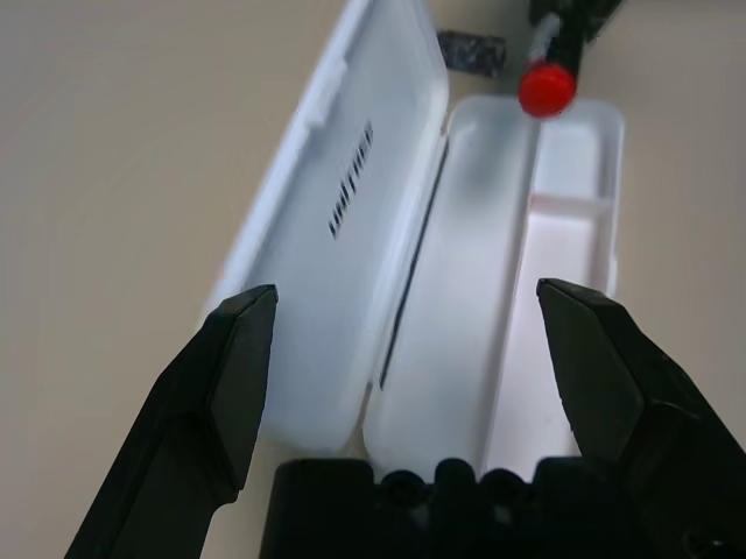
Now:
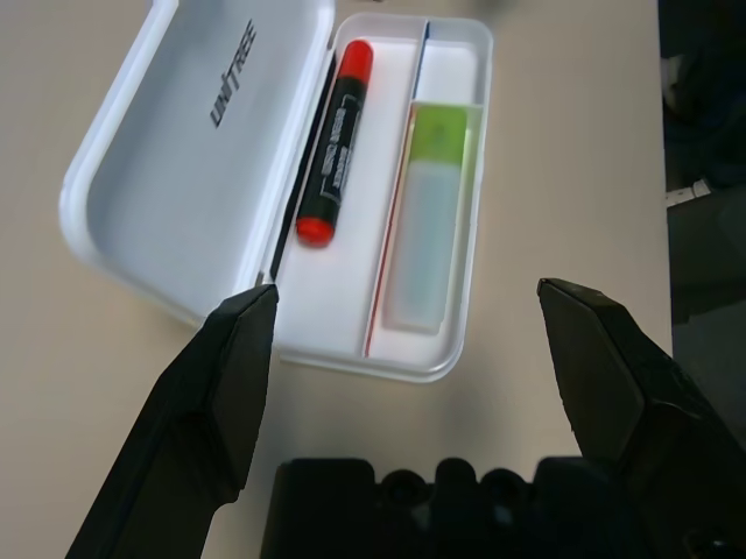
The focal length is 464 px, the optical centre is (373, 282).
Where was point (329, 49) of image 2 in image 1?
[442, 135]
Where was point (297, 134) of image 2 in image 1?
[408, 225]
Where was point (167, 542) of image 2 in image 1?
on the gripper
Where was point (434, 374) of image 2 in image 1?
hidden
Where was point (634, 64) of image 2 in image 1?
out of view
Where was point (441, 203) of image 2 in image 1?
hidden
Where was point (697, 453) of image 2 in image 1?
on the gripper
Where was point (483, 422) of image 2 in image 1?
out of view
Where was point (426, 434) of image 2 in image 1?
out of view
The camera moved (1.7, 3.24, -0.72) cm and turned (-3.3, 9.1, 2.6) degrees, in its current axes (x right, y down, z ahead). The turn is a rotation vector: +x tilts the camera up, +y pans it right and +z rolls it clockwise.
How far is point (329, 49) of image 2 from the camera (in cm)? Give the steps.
Same point in image 1: (442, 135)
Lens distortion: small
With the camera's turn undone = (442, 135) rotated by (3.3, -9.1, -2.6) degrees = (361, 105)
Disparity in y = 105 - 49 = 56 px
Pixels from centre = 105 - 282 = -177 px
Depth = (focal length * move down - pixels from centre * move ahead) / disparity = (464 * 3.24 - (-177) * (-0.72)) / 56 = (1503.36 - 127.44) / 56 = 1375.92 / 56 = 24.6 cm
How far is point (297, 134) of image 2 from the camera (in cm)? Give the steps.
Same point in image 1: (408, 225)
Lens distortion: small
With the camera's turn undone = (408, 225) rotated by (3.3, -9.1, -2.6) degrees = (331, 198)
Disparity in y = 198 - 134 = 64 px
Pixels from centre = 198 - 282 = -84 px
Depth = (focal length * move down - pixels from centre * move ahead) / disparity = (464 * 3.24 - (-84) * (-0.72)) / 64 = (1503.36 - 60.48) / 64 = 1442.88 / 64 = 22.5 cm
